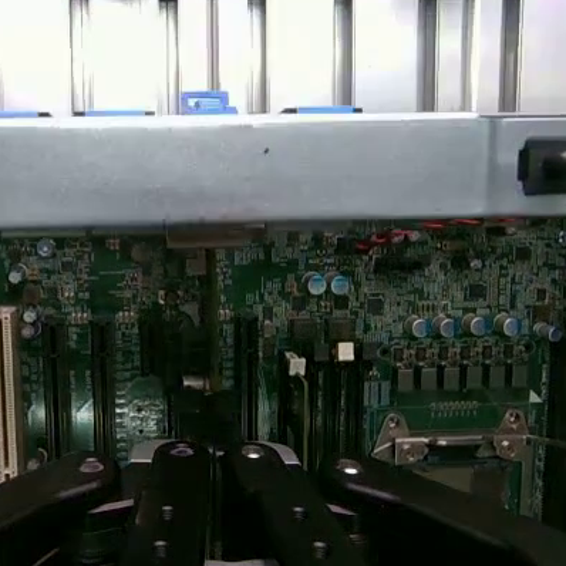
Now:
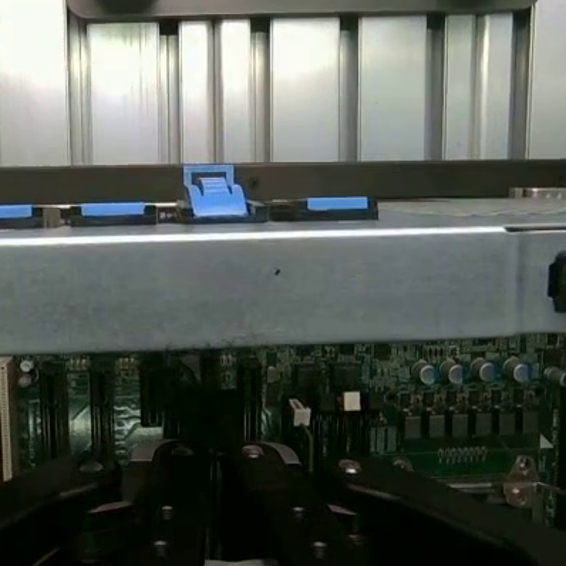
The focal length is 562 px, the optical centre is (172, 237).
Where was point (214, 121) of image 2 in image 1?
[212, 85]
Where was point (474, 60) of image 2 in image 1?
[465, 26]
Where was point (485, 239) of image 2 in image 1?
[459, 124]
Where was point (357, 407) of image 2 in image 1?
[351, 357]
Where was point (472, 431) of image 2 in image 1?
[463, 384]
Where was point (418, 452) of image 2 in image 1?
[411, 406]
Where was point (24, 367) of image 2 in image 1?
[27, 318]
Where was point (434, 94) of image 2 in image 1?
[426, 58]
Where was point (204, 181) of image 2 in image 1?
[200, 101]
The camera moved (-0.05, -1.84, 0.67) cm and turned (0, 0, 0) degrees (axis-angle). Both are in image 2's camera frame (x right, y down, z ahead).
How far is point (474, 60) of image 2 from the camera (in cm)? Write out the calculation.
In image 1: (465, 26)
Lens distortion: small
Without the rotation = (465, 26) rotated by (0, 0, 0) degrees = (465, 26)
Parallax in y = 26 - 60 = -34 px
Pixels from centre = 26 - 237 = -211 px
Depth = (focal length × move down - pixels from centre × move ahead) / parallax = (562 × (-1.84) - (-211) × 0.67) / (-34) = (-1034.08 - (-141.37)) / (-34) = -892.71 / (-34) = 26.3 cm
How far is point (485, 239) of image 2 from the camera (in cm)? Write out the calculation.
In image 1: (459, 124)
Lens distortion: small
Without the rotation = (459, 124) rotated by (0, 0, 0) degrees = (459, 124)
Parallax in y = 124 - 239 = -115 px
Pixels from centre = 124 - 237 = -113 px
Depth = (focal length × move down - pixels from centre × move ahead) / parallax = (562 × (-1.84) - (-113) × 0.67) / (-115) = (-1034.08 - (-75.71)) / (-115) = -958.37 / (-115) = 8.3 cm
